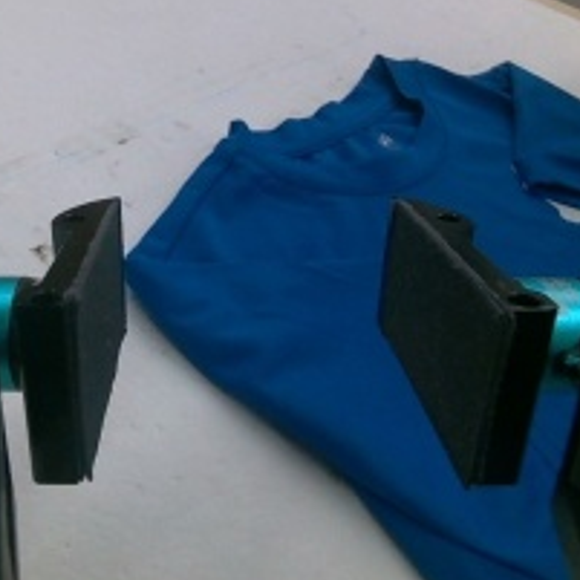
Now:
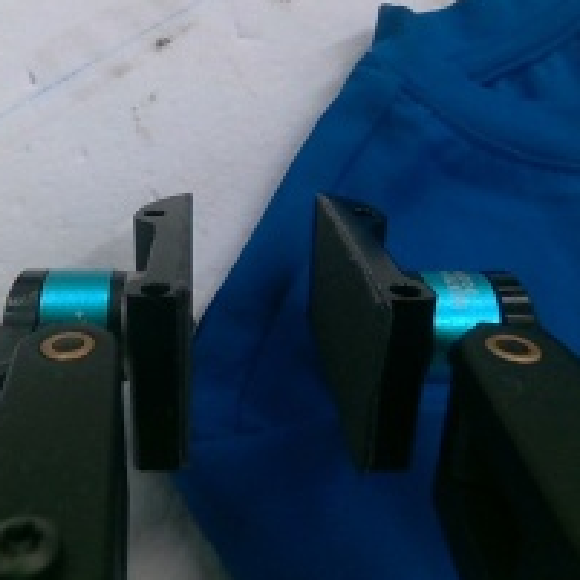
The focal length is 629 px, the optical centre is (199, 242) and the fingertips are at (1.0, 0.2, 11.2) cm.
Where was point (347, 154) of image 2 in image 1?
[213, 178]
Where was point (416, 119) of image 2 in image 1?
[247, 164]
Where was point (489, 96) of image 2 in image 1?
[289, 161]
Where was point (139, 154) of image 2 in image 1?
[111, 183]
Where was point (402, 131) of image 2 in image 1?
[240, 169]
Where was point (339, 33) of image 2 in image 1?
[213, 139]
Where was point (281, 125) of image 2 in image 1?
[182, 175]
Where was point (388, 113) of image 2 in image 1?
[232, 161]
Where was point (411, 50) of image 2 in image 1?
[245, 138]
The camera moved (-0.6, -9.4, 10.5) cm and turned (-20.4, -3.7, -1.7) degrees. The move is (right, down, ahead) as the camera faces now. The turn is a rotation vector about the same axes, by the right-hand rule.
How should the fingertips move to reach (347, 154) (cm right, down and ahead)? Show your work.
Same point in image 1: (213, 178)
Lens distortion: small
Corrected for the turn = (213, 178) rotated by (20.4, 3.7, 1.7) degrees = (264, -67)
Parallax in y = -67 − 154 = -221 px
Pixels from centre = -67 − 242 = -309 px
Depth = (focal length × move down − pixels from centre × move ahead) / parallax = (629 × (-9.4) − (-309) × 10.5) / (-221) = (-5912.6 − (-3244.5)) / (-221) = -2668.1 / (-221) = 12.1 cm
Right of the camera = (x − centre x) × depth / focal length = (347 − 199) × 12.1 / 629 = 2.8 cm
Down from the camera = (y − centre y) × depth / focal length = (154 − 242) × 12.1 / 629 = -1.7 cm
From the fingertips = (right, down, depth) − fingertips = (2.8, -1.7, 12.1) − (1.0, 0.2, 11.2) = (1.8, -1.9, 0.9) cm
Between the fingers? maybe
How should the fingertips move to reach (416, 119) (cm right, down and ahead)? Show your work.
Same point in image 1: (247, 164)
Lens distortion: small
Corrected for the turn = (247, 164) rotated by (20.4, 3.7, 1.7) degrees = (303, -84)
Parallax in y = -84 − 119 = -203 px
Pixels from centre = -84 − 242 = -326 px
Depth = (focal length × move down − pixels from centre × move ahead) / parallax = (629 × (-9.4) − (-326) × 10.5) / (-203) = (-5912.6 − (-3423)) / (-203) = -2489.6 / (-203) = 12.3 cm
Right of the camera = (x − centre x) × depth / focal length = (416 − 199) × 12.3 / 629 = 4.2 cm
Down from the camera = (y − centre y) × depth / focal length = (119 − 242) × 12.3 / 629 = -2.4 cm
From the fingertips = (right, down, depth) − fingertips = (4.2, -2.4, 12.3) − (1.0, 0.2, 11.2) = (3.2, -2.6, 1.1) cm
Between the fingers? no
